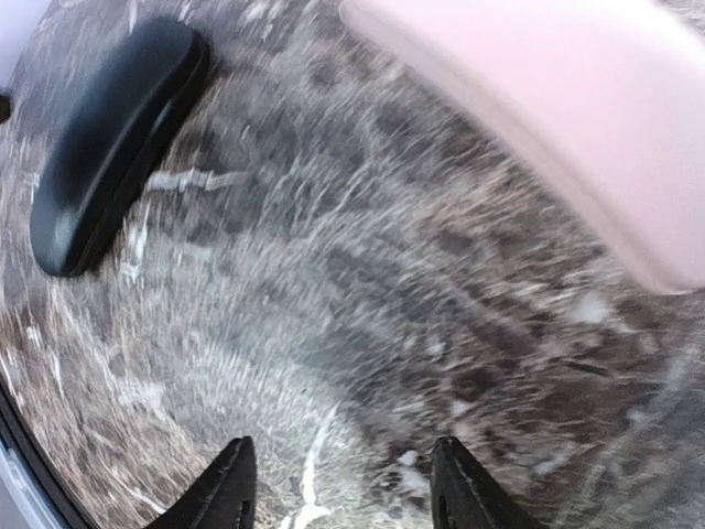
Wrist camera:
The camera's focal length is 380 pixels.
Depth-wise, which is further back, the spot at pixel (203, 61) or the spot at pixel (604, 115)? Format: JSON Answer: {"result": "spot at pixel (203, 61)"}
Do you think the spot at pixel (75, 398) or the spot at pixel (308, 43) is closer to the camera? Format: JSON Answer: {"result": "spot at pixel (308, 43)"}
The spot at pixel (398, 42) is it farther from camera than the spot at pixel (610, 451)? Format: JSON Answer: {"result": true}
